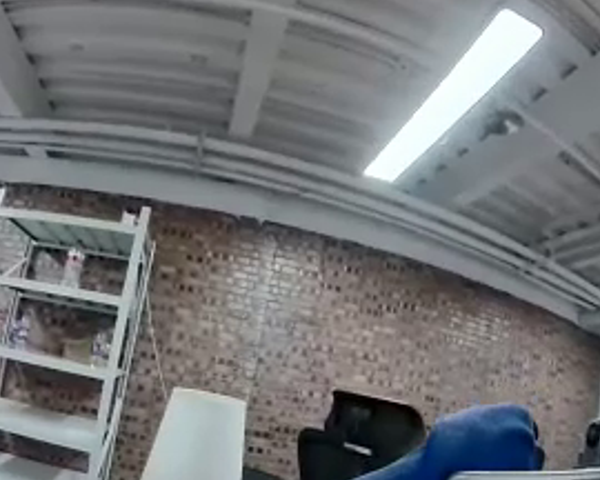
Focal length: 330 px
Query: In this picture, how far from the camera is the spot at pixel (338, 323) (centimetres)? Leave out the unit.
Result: 272.3
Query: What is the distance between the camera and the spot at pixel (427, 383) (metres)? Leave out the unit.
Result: 2.846
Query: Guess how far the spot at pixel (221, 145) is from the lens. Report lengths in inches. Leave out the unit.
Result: 89.0
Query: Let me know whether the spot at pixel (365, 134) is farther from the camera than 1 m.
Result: Yep
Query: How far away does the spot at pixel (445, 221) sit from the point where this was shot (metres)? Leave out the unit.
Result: 2.741
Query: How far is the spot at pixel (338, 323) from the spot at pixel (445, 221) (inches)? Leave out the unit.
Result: 44.4
